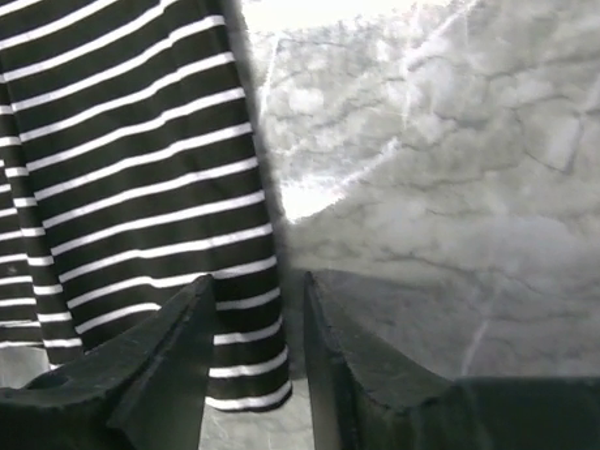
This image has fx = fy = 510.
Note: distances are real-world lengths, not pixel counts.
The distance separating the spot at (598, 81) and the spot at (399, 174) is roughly 4.6 cm.
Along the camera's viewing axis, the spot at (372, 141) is 13.1 cm out.
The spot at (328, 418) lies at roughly 8.4 cm from the camera.
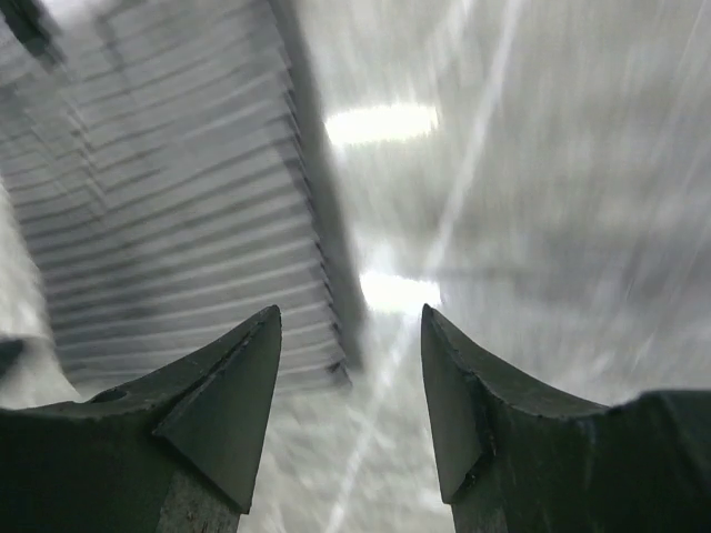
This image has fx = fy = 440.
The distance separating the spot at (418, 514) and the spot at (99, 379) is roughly 23.2 cm.
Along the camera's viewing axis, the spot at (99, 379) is 30.3 cm out.
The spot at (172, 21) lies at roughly 21.3 cm from the camera.
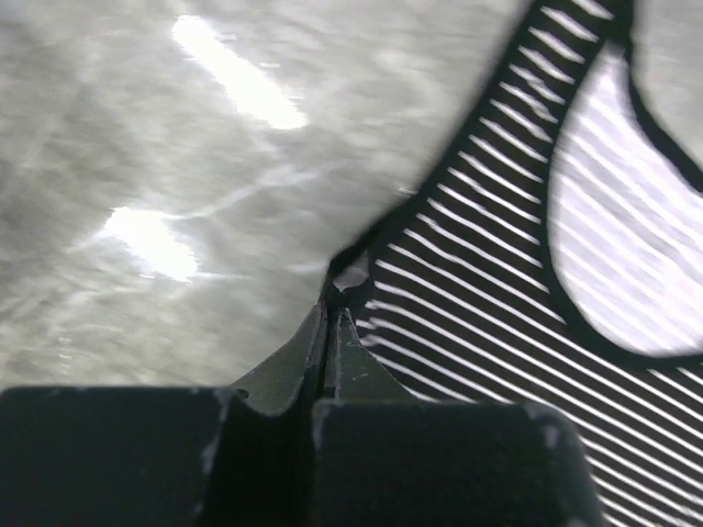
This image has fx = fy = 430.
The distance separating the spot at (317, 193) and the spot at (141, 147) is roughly 8.1 cm.
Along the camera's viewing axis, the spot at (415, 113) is 20.1 cm out.
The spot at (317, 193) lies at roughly 20.4 cm from the camera.
